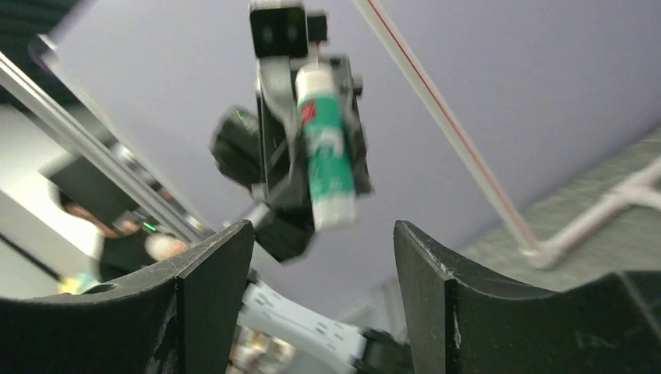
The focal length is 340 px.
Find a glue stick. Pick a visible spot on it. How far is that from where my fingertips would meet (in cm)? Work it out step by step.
Where the fingertips would meet: pixel (323, 228), depth ≈ 14.9 cm
Glue stick: pixel (329, 164), depth ≈ 14.7 cm
Forward = object depth − fingertip depth = 14.7 − 14.9 = -0.2 cm
Right of the fingertips ≈ 0.3 cm
Down from the fingertips ≈ -2.8 cm
Total distance = √(forward² + right² + down²) = √((-0.2)² + 0.3² + (-2.8)²) = 2.8 cm
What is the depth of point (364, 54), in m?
0.639
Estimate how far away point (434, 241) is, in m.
0.110
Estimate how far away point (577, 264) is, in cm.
55.8
